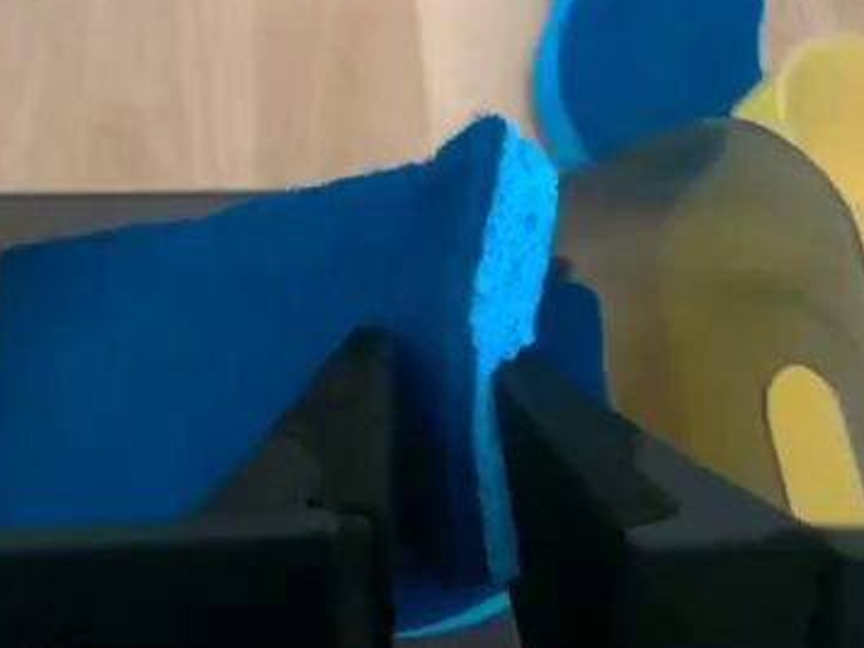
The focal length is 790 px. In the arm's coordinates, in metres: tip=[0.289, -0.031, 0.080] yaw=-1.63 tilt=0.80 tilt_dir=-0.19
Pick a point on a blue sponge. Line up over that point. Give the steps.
Blue sponge: pixel (314, 336)
Spot straight below the gripper: (442, 366)
Error right in the image ≈ -0.017 m
Error up in the image ≈ 0.004 m
Image right, in the arm's axes = (cos(yaw), sin(yaw)) = (cos(-1.63), sin(-1.63)) = (-0.059, -0.998)
Image up, in the arm's axes = (-sin(yaw), cos(yaw)) = (0.998, -0.059)
Move = error right × image right + error up × image up = -0.017 × (-0.059, -0.998) + 0.004 × (0.998, -0.059) = (0.005, 0.017) m
Goal = tip + move = (0.289, -0.031) + (0.005, 0.017) = (0.294, -0.014) m
Length of the move = √(0.005² + 0.017²) = 0.018 m
Already lined up (within 0.02 m)? 0.018 < 0.02, so yes
